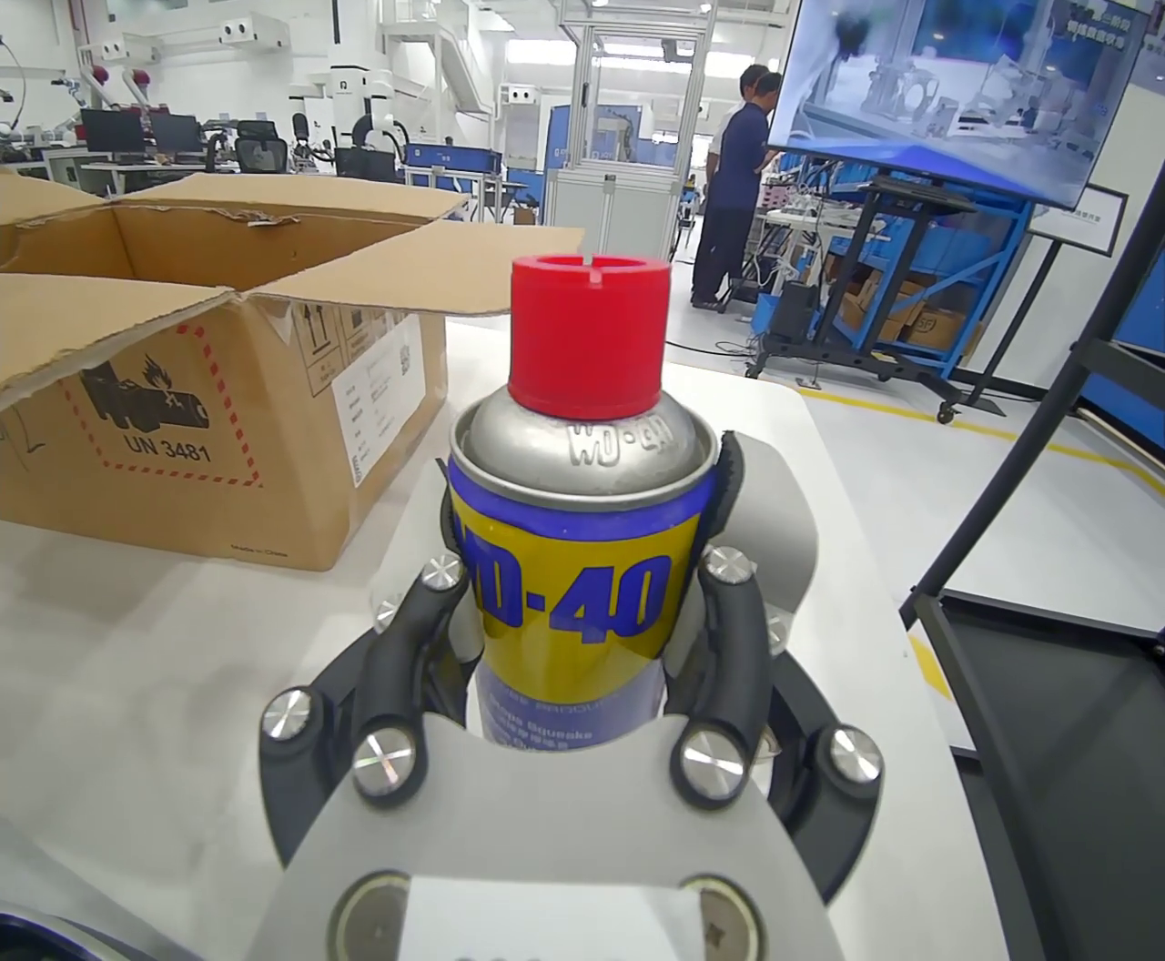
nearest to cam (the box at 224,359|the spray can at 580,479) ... spray can
